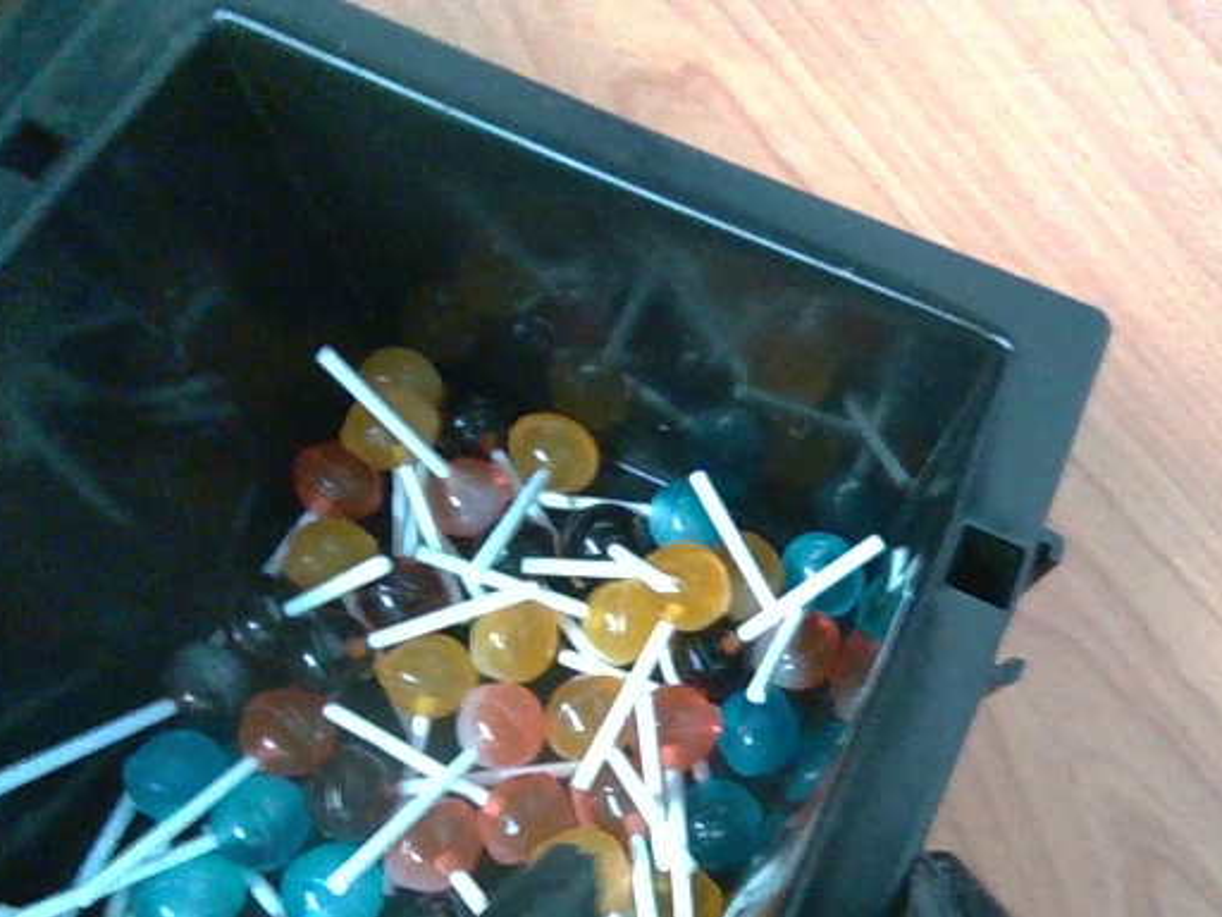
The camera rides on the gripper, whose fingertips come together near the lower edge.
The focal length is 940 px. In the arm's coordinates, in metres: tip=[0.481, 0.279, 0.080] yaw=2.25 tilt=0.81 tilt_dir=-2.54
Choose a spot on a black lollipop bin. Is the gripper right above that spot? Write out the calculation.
Black lollipop bin: at (230, 189)
Going straight down, the gripper lands at: (758, 903)
Error right in the picture ~ -0.070 m
Error up in the picture ~ 0.086 m
Picture right, in the arm's axes = (cos(yaw), sin(yaw)) = (cos(2.25), sin(2.25)) = (-0.628, 0.778)
Picture up, in the arm's axes = (-sin(yaw), cos(yaw)) = (-0.778, -0.628)
Move = error right * picture right + error up * picture up = -0.070 * (-0.628, 0.778) + 0.086 * (-0.778, -0.628) = (-0.023, -0.108) m
Goal = tip + move = (0.481, 0.279) + (-0.023, -0.108) = (0.458, 0.171) m
Distance to move = sqrt((-0.023)**2 + (-0.108)**2) = 0.110 m
Lined up (within 0.02 m)? 0.110 >= 0.02, so no
